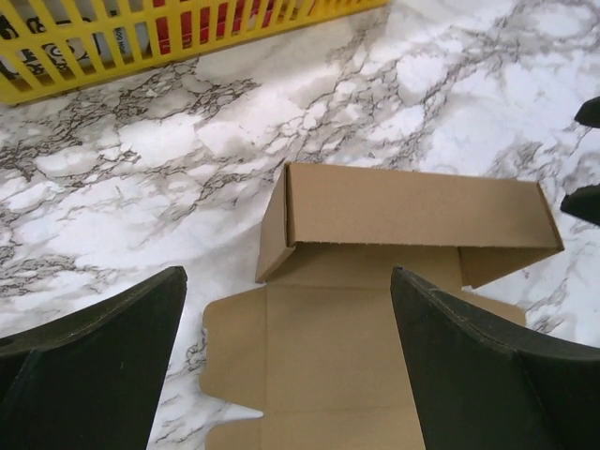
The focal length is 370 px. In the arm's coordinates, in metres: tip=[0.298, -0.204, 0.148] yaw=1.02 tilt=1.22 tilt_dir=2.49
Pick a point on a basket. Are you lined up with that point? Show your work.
Basket: pixel (63, 46)
Going straight down, the gripper lands at: (247, 311)
Error right in the image ≈ -0.131 m
Error up in the image ≈ 0.154 m
Image right, in the arm's axes = (cos(yaw), sin(yaw)) = (cos(1.02), sin(1.02)) = (0.523, 0.852)
Image up, in the arm's axes = (-sin(yaw), cos(yaw)) = (-0.852, 0.523)
Move = error right × image right + error up × image up = -0.131 × (0.523, 0.852) + 0.154 × (-0.852, 0.523) = (-0.200, -0.031) m
New position = tip + move = (0.298, -0.204) + (-0.200, -0.031) = (0.098, -0.235) m
Distance to move = √((-0.200)² + (-0.031)²) = 0.202 m
Lined up (within 0.02 m)? 0.202 ≥ 0.02, so no
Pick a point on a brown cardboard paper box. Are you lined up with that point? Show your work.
Brown cardboard paper box: pixel (305, 349)
Going straight down, the gripper lands at: (247, 311)
Error right in the image ≈ 0.044 m
Error up in the image ≈ -0.026 m
Image right, in the arm's axes = (cos(yaw), sin(yaw)) = (cos(1.02), sin(1.02)) = (0.523, 0.852)
Image up, in the arm's axes = (-sin(yaw), cos(yaw)) = (-0.852, 0.523)
Move = error right × image right + error up × image up = 0.044 × (0.523, 0.852) + (-0.026) × (-0.852, 0.523) = (0.045, 0.024) m
New position = tip + move = (0.298, -0.204) + (0.045, 0.024) = (0.343, -0.180) m
Distance to move = √(0.045² + 0.024²) = 0.051 m
Lined up (within 0.02 m)? 0.051 ≥ 0.02, so no
